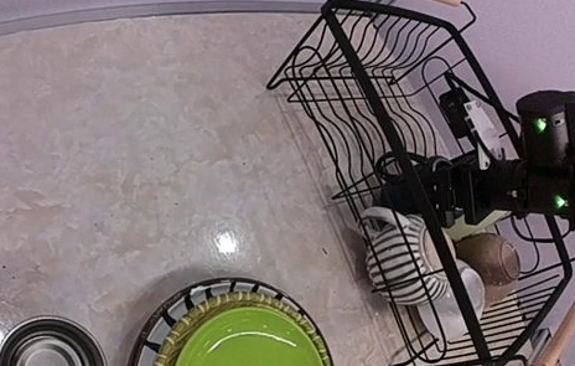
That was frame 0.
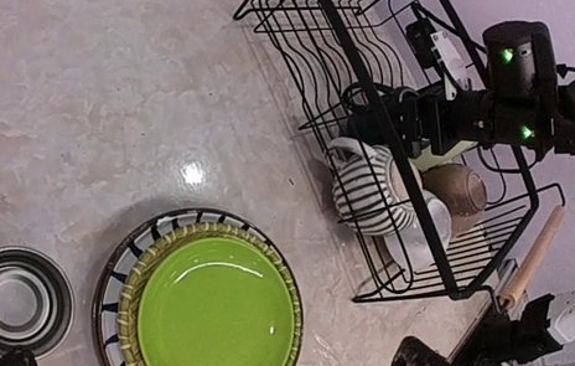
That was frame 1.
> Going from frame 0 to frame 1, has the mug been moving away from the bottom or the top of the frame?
the bottom
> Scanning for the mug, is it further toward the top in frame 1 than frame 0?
yes
